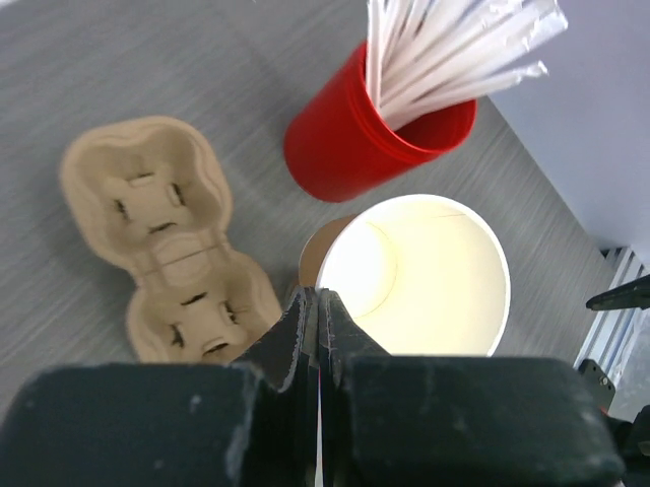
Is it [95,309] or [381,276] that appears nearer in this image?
[381,276]

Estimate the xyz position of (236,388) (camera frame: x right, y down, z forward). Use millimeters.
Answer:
(-7, 12, 33)

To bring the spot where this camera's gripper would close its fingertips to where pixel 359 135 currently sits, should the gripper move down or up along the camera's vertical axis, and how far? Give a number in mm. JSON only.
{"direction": "up", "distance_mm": 99}

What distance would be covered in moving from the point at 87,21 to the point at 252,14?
0.153 metres

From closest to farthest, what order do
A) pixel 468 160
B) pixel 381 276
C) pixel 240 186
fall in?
pixel 381 276 < pixel 240 186 < pixel 468 160

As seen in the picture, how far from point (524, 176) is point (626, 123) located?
130 millimetres

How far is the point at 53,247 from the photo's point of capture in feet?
1.009

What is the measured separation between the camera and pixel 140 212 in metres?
0.317

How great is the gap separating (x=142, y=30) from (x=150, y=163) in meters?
0.140

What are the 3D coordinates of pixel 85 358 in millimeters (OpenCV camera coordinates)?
(-187, 88, 307)

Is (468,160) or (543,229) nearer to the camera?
(468,160)

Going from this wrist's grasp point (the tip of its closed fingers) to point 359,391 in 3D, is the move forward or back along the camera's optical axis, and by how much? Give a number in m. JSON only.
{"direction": "back", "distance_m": 0.116}

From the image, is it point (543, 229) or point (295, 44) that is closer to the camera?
point (295, 44)

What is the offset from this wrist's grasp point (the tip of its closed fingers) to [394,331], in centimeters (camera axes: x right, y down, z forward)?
(3.8, 2.6, 5.5)

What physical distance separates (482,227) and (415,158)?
0.145 meters

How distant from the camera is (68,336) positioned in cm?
30.4

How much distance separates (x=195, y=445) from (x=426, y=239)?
176 millimetres

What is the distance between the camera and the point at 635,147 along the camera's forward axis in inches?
20.20

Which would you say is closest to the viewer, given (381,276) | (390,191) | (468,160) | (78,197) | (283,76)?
(381,276)

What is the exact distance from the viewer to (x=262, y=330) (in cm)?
31.6

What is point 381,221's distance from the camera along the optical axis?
0.201m

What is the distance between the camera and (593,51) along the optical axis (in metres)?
0.467

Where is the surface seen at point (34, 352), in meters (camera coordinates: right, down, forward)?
(-0.217, 0.080, 0.294)

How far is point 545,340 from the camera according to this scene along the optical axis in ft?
1.735

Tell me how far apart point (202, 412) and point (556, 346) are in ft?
2.005

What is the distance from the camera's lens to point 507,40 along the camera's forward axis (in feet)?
0.914

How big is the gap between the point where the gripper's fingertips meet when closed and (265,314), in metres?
0.169
